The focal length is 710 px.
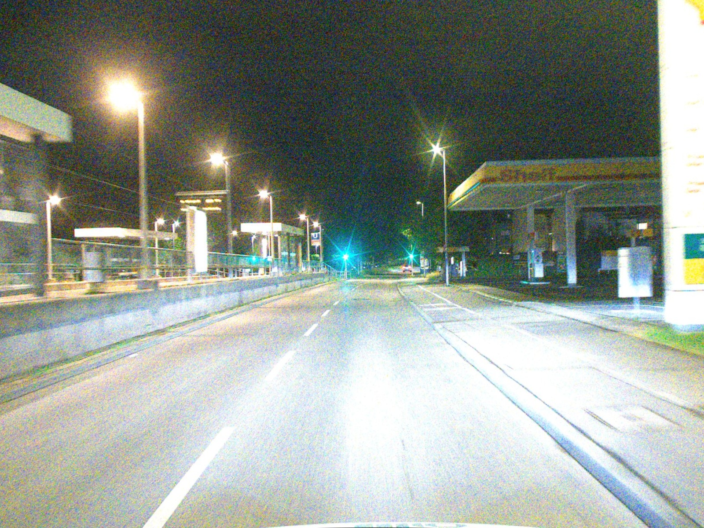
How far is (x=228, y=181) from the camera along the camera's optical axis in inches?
1050

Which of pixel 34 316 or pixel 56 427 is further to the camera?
pixel 34 316

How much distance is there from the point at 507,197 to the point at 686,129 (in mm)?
28290

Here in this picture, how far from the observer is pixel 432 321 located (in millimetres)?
18324

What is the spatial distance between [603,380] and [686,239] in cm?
422

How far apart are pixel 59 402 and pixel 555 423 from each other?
5668 millimetres

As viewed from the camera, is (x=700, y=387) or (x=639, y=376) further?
(x=639, y=376)

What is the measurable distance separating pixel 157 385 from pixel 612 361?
6087mm

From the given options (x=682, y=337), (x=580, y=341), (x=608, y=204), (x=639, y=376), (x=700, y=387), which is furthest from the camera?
(x=608, y=204)

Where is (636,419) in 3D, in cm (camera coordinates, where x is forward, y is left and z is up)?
(612, -247, -129)

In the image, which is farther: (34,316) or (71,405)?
(34,316)

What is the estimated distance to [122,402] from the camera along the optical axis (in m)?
8.30

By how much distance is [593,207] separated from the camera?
49.2 m

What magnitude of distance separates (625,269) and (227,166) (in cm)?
1618

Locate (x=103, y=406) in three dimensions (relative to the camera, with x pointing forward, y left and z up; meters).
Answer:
(8.14, 2.81, -1.54)

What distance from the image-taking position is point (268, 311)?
2567 centimetres

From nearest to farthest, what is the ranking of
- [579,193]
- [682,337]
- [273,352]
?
[682,337] < [273,352] < [579,193]

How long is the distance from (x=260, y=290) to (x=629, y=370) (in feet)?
77.5

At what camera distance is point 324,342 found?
14.5 meters

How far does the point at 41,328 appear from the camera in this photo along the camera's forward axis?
33.6ft

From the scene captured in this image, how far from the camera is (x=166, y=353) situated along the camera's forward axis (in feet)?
43.4

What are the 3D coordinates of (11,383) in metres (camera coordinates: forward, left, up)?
(9.27, 4.37, -1.47)

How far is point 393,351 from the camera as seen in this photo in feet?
41.2
